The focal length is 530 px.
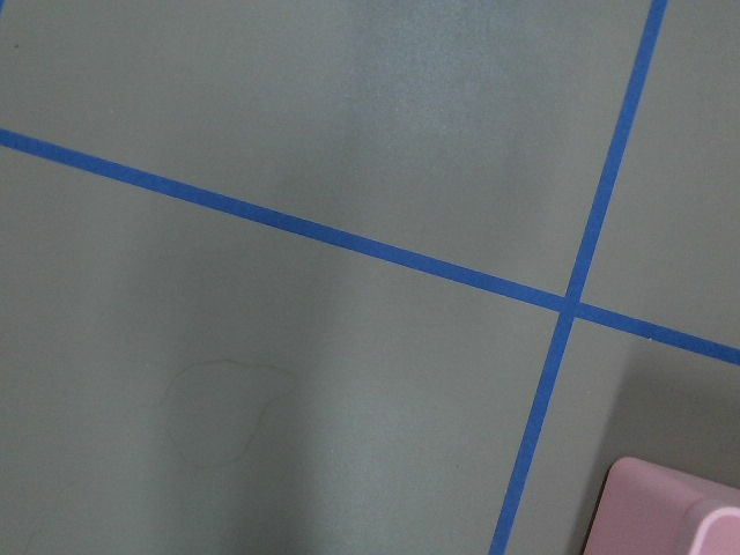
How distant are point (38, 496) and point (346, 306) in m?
0.22

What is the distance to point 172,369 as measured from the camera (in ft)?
1.09

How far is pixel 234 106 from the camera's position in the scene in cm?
33.3

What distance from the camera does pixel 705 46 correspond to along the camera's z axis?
1.117ft

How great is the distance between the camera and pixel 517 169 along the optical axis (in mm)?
338

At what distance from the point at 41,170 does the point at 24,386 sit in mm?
134

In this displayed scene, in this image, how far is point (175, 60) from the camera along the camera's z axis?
33.2 cm

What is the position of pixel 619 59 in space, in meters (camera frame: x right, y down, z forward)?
(0.157, -0.137, 0.339)

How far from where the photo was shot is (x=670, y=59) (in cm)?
34.0

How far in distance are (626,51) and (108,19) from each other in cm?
32.6

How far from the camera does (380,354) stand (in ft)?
1.10

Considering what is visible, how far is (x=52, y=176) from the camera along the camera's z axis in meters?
0.33

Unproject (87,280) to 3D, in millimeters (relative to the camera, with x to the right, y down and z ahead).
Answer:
(-176, 3, 331)

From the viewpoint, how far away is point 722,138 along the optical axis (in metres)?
0.34

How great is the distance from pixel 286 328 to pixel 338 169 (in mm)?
105

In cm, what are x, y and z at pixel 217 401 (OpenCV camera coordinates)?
(-9.6, 7.9, 33.3)

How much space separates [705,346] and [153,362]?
1.146 feet

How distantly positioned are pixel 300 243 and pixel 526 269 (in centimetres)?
14.4
